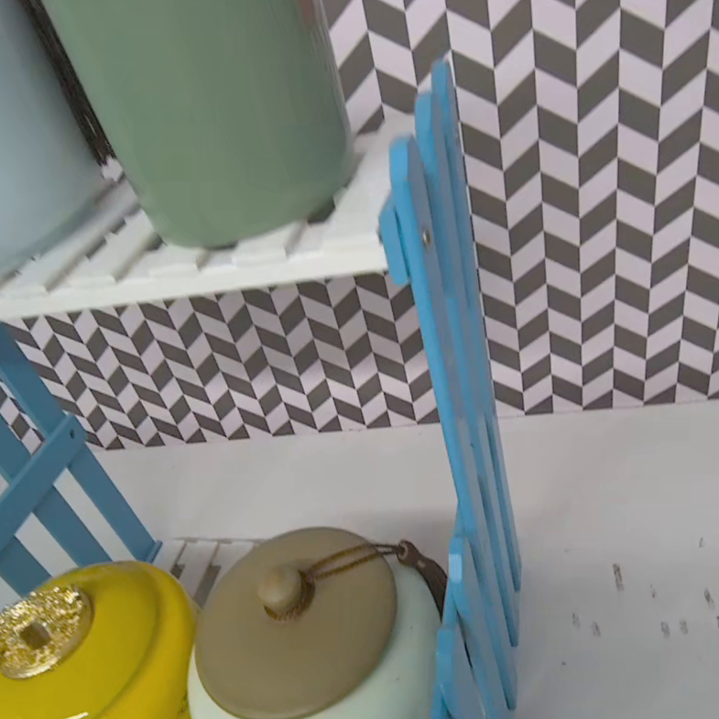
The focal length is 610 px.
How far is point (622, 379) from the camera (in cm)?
50.6
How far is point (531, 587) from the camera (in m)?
0.408
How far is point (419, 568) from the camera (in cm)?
31.8
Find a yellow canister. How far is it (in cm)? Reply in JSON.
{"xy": [73, 703], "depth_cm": 29.2}
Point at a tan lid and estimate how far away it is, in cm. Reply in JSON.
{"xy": [287, 650], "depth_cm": 26.9}
